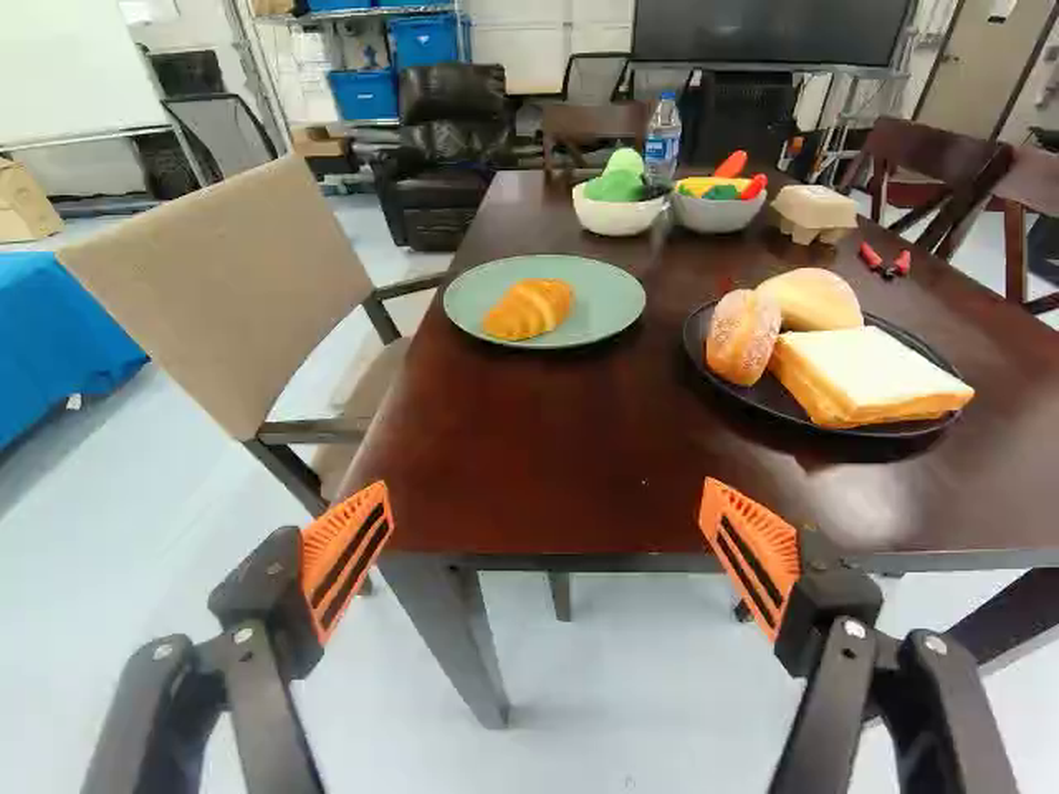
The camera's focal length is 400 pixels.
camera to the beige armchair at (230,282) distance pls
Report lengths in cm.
51.9 cm
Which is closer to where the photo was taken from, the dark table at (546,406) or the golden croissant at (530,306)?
the dark table
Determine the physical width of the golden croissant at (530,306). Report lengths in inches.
2.9 in
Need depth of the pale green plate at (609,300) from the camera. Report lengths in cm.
51.2 cm
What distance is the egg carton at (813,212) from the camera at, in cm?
64.6 cm
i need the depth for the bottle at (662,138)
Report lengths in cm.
74.6 cm
